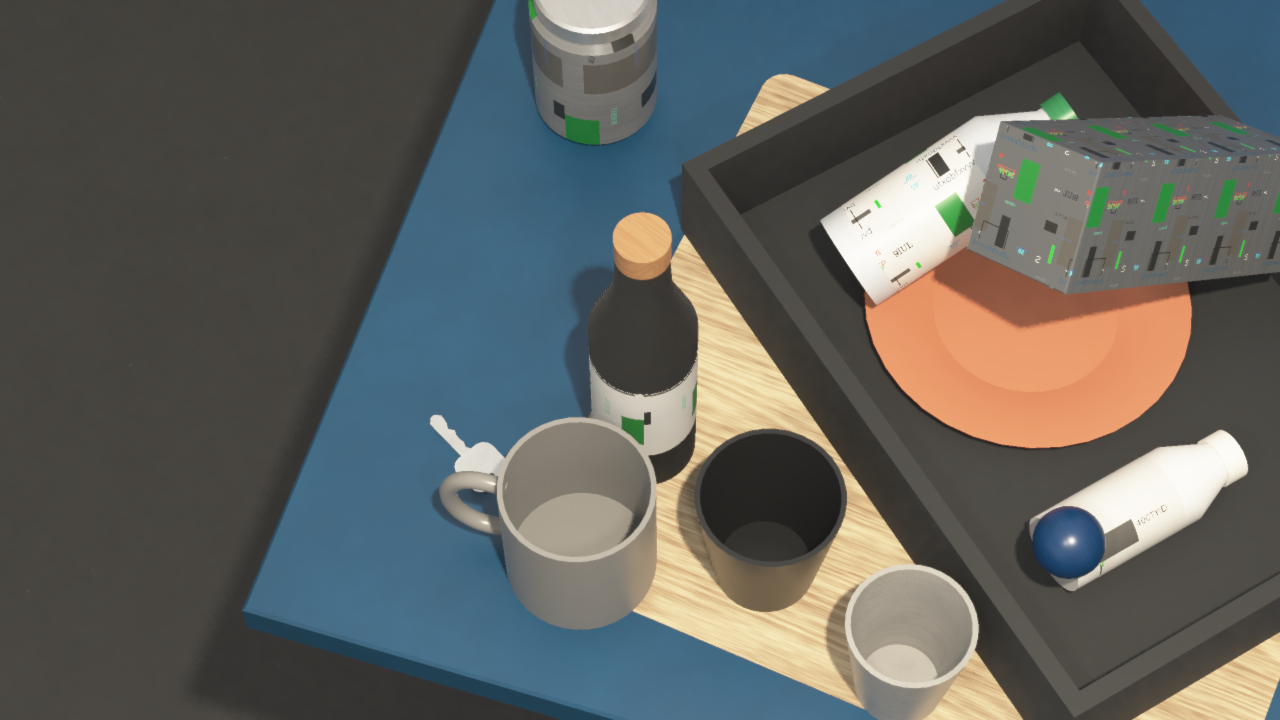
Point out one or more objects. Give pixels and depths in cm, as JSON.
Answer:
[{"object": "bottle", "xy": [1154, 497], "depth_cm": 144.6}]

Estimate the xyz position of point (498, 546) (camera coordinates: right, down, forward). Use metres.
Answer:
(-0.081, 0.107, 1.488)

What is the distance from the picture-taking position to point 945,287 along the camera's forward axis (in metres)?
1.56

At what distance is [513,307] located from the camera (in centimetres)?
156.3

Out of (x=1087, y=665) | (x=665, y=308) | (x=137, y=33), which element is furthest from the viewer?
(x=137, y=33)

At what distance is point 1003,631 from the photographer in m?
1.40

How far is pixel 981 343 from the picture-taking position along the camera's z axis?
154.0 centimetres

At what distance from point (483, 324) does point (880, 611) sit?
310 mm

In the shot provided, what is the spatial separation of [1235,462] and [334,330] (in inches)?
52.79

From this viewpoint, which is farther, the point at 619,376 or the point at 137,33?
the point at 137,33

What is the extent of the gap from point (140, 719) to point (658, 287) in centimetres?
126.2

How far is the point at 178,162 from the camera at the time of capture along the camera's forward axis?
2.73 meters

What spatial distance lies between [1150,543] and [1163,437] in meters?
0.09

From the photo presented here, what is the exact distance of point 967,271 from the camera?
1564 millimetres

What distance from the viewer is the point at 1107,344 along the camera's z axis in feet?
5.05

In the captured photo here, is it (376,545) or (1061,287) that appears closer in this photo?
(1061,287)

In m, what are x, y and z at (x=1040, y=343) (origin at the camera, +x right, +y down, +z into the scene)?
(0.239, -0.010, 1.540)

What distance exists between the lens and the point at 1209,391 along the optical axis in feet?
5.01
